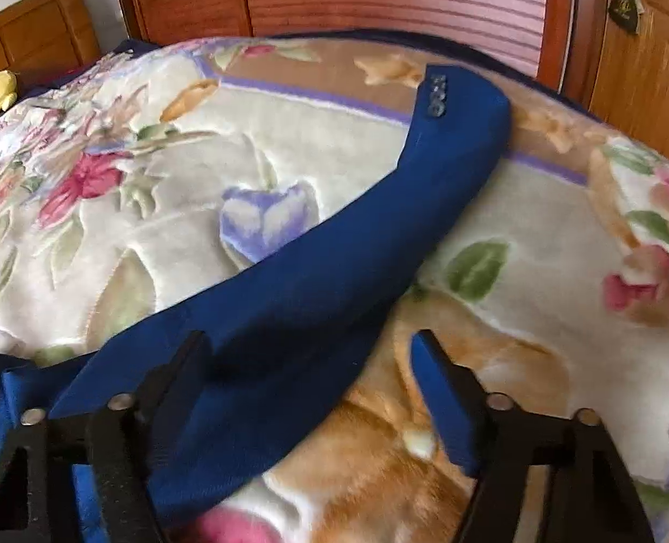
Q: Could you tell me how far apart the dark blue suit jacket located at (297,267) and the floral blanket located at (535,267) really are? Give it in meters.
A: 0.152
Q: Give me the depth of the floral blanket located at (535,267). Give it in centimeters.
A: 19.0
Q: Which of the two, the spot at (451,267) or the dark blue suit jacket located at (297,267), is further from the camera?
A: spot at (451,267)
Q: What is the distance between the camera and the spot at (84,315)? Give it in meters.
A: 0.190
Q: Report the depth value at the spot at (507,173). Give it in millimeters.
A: 237
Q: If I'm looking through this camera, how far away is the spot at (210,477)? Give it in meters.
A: 0.119
